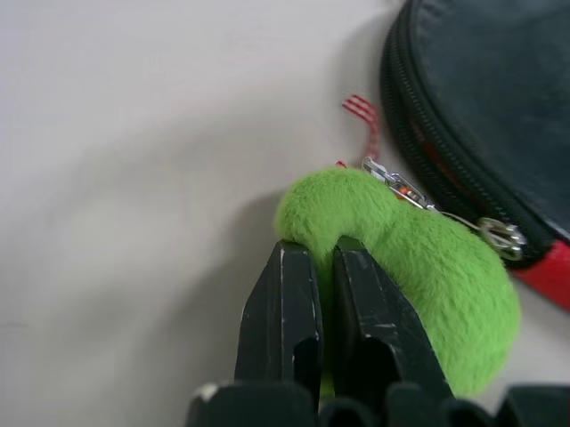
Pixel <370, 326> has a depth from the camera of 0.06 m.
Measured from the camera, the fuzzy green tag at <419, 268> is 0.09 m away.
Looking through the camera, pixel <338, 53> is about 0.16 m away.
